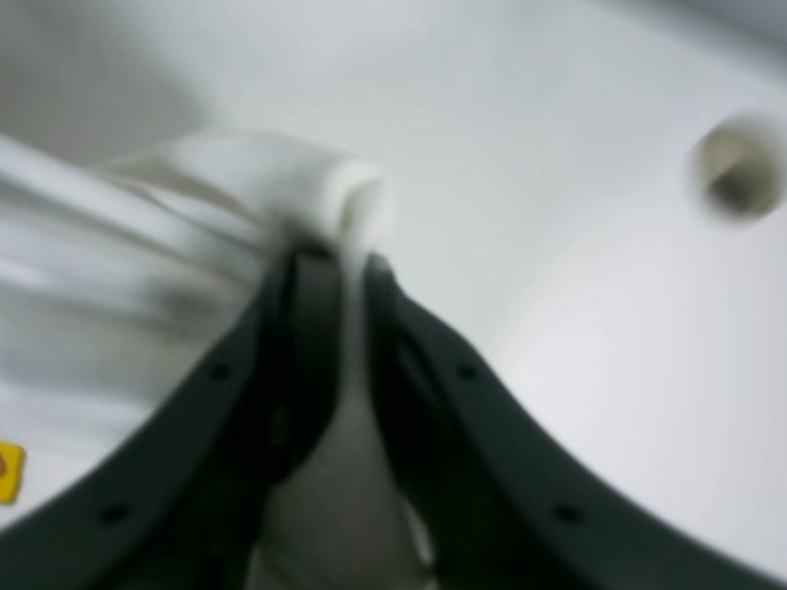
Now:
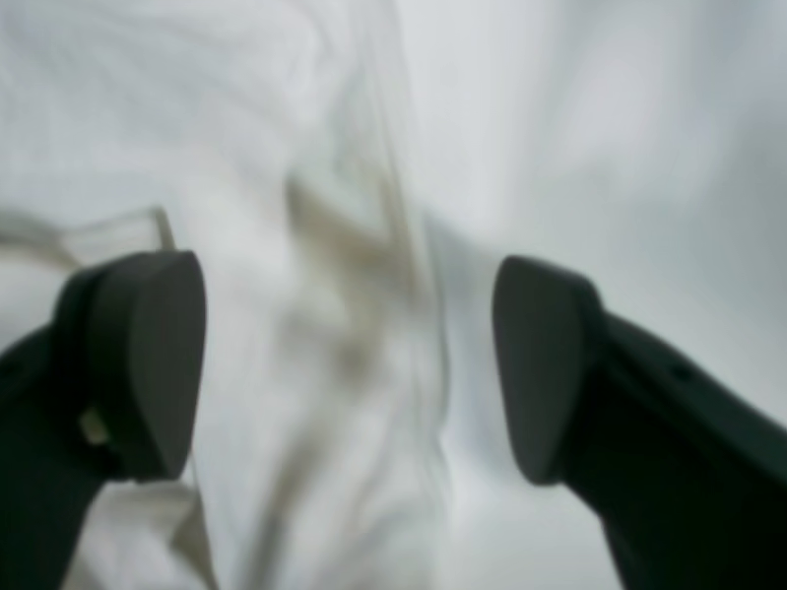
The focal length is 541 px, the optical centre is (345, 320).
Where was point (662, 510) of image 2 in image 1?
on the gripper
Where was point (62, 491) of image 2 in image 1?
on the gripper
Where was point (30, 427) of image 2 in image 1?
on the gripper
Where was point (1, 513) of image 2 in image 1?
on the gripper
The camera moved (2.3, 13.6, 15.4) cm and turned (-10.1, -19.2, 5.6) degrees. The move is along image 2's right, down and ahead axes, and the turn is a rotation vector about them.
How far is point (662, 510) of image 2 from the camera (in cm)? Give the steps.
In image 1: it moves with the camera, so can't triangulate
Depth ~ 6.6 cm
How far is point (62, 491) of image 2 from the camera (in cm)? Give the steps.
In image 1: it moves with the camera, so can't triangulate
Depth ~ 7.7 cm
